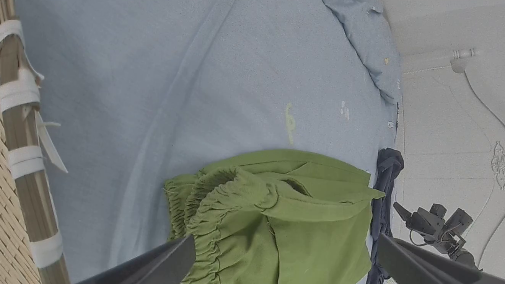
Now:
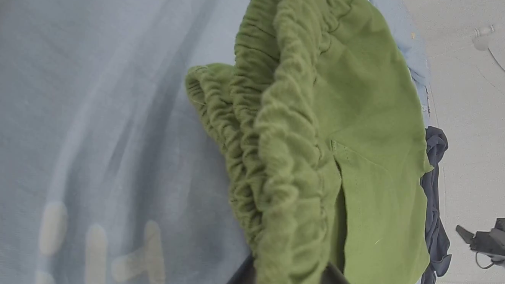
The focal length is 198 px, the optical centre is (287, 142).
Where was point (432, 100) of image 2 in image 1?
[401, 114]
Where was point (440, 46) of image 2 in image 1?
[417, 63]
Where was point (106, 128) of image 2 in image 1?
[131, 225]
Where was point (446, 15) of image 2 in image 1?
[429, 31]
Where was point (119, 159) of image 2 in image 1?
[140, 238]
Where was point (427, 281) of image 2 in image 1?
[373, 282]
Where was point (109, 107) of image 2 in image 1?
[130, 214]
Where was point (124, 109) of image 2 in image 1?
[138, 213]
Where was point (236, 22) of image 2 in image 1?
[200, 127]
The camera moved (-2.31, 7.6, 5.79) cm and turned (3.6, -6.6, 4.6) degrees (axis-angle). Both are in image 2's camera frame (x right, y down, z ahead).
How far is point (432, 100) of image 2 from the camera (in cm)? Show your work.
Match in image 1: (401, 114)
Lens distortion: too large to triangulate
Depth by eye ≈ 94.9 cm
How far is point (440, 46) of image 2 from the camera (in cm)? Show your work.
Match in image 1: (417, 63)
Lens distortion: too large to triangulate
Depth by eye ≈ 97.3 cm
